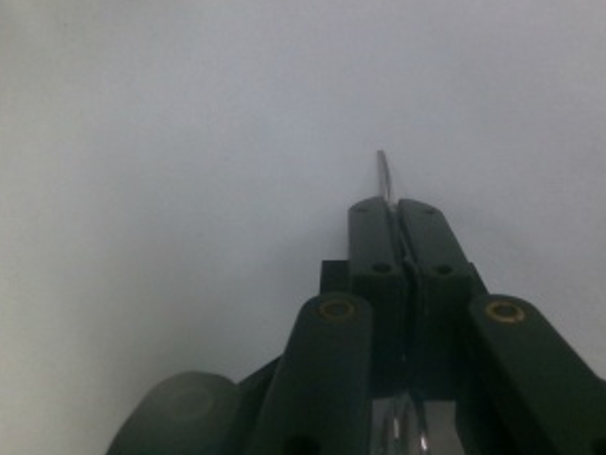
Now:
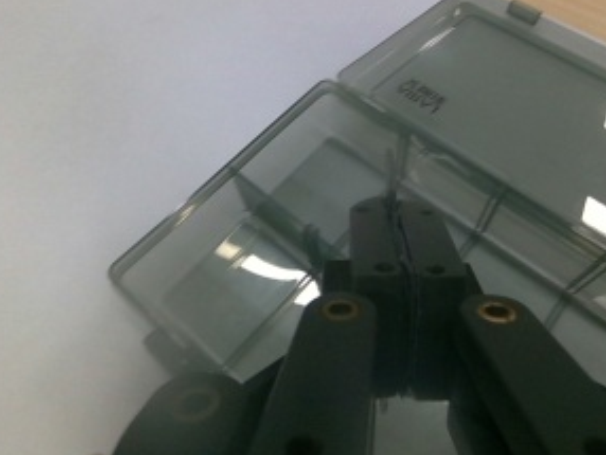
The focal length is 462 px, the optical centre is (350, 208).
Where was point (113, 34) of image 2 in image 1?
out of view
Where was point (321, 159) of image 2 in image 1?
out of view
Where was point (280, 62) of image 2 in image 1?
out of view
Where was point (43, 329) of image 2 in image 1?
out of view
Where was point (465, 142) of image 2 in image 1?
out of view
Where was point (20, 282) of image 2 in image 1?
[560, 54]
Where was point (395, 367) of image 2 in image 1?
on the gripper
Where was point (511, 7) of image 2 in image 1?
out of view
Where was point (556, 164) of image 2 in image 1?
out of view
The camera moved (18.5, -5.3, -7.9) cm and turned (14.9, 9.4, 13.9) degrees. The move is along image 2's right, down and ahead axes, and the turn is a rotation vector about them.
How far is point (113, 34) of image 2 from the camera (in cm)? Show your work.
Match in image 1: out of view, so can't triangulate
Depth ≈ 29.6 cm
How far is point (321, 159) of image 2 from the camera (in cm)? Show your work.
Match in image 1: out of view, so can't triangulate
Depth ≈ 24.5 cm
